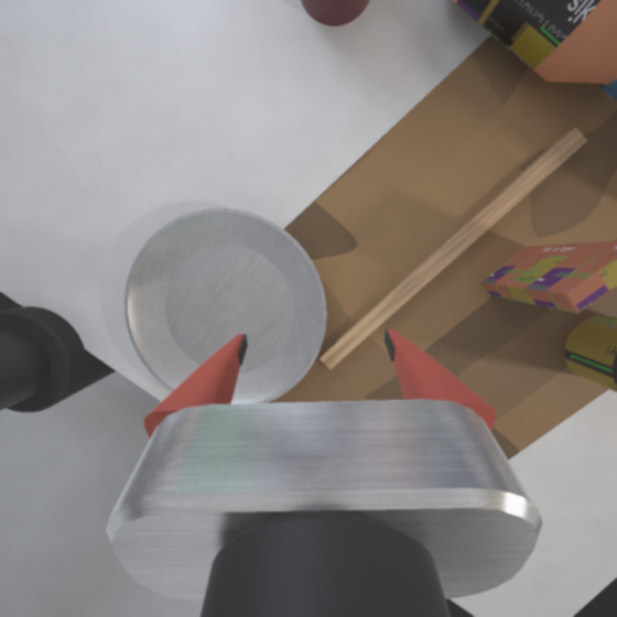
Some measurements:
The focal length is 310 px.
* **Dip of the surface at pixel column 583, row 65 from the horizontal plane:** 74 degrees
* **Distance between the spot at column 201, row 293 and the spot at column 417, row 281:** 6.9 inches
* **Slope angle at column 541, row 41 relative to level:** 76 degrees
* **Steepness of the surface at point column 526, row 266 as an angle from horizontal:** 90 degrees
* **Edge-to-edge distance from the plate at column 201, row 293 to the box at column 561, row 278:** 4.9 inches
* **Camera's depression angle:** 81 degrees
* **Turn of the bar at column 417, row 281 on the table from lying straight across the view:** 44 degrees
